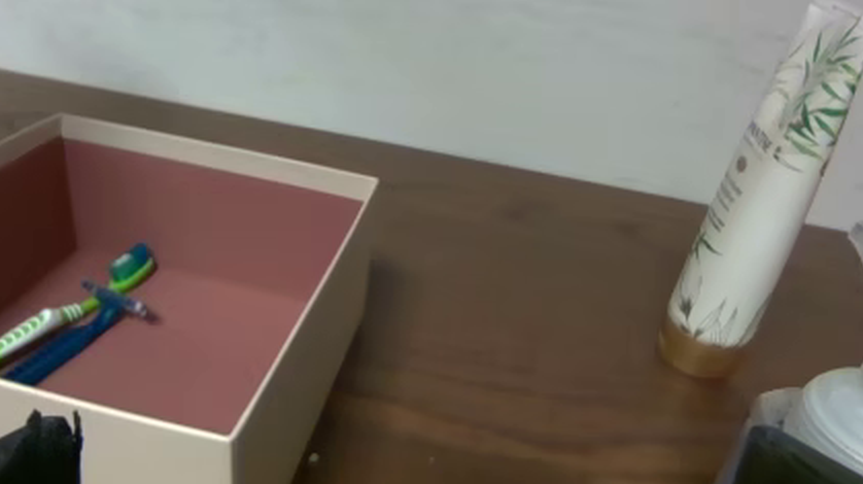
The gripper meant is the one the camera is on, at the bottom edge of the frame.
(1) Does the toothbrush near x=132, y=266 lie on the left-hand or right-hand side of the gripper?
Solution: Left.
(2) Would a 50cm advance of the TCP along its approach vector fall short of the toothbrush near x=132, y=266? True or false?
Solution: False.
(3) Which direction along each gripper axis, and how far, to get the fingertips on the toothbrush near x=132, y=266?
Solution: 15.9cm to the left / 10.8cm down / 27.1cm forward.
